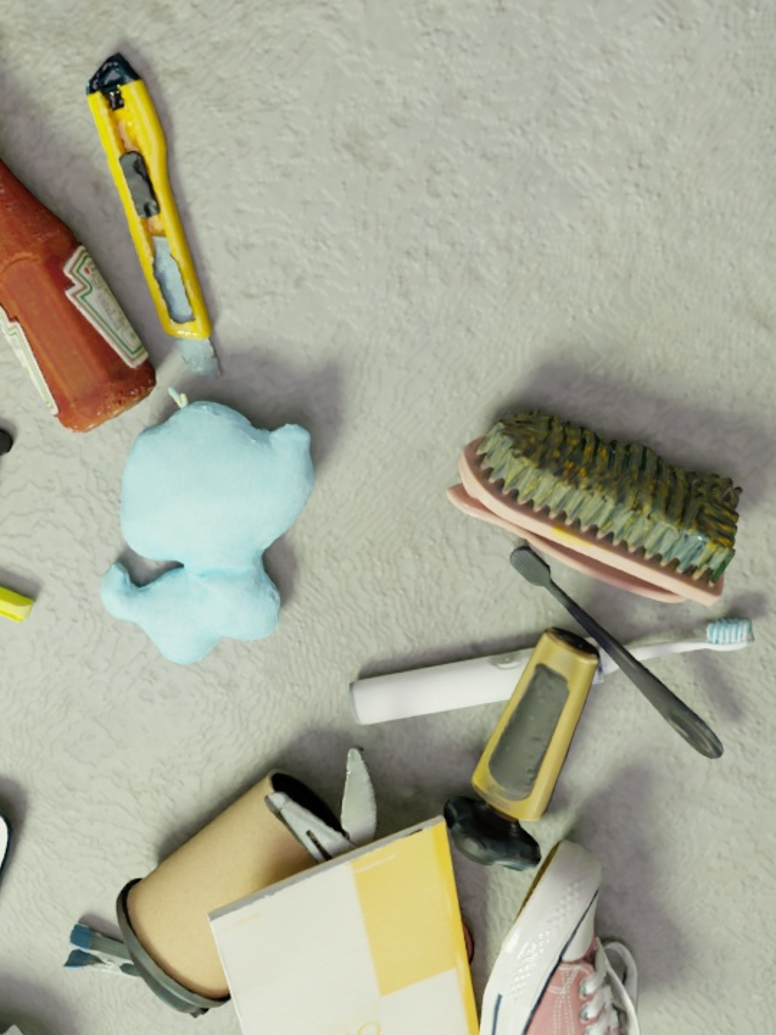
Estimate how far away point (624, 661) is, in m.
0.70
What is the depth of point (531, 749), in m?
0.69
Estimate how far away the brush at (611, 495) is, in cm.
68.8
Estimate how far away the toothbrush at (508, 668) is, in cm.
73.7
